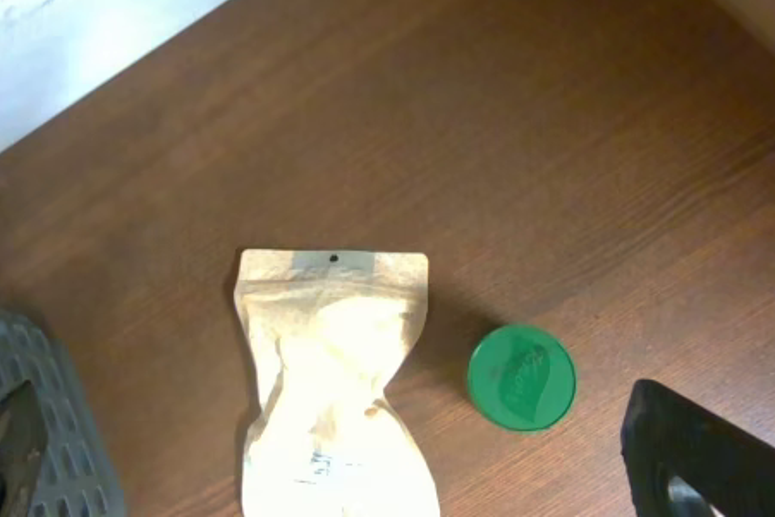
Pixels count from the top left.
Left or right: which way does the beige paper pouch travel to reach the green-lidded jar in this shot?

Right.

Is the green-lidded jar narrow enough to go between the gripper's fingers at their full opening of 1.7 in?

No.

